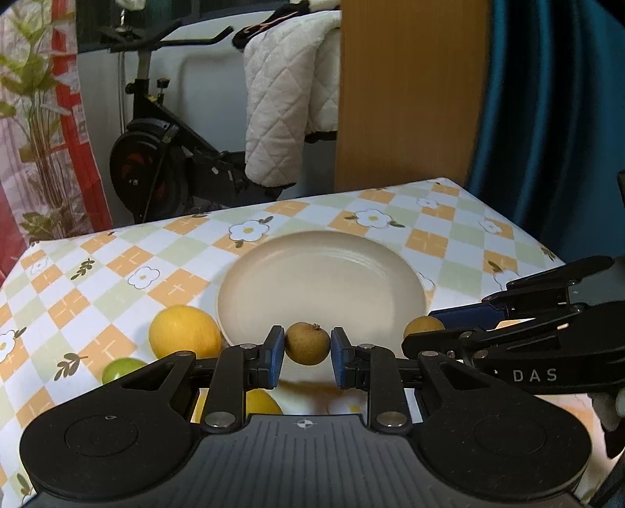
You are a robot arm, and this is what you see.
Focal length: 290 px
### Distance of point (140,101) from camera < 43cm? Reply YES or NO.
NO.

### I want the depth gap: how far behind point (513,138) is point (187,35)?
Just about 46.2cm.

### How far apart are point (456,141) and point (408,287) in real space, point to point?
Straight line: 44.7cm.

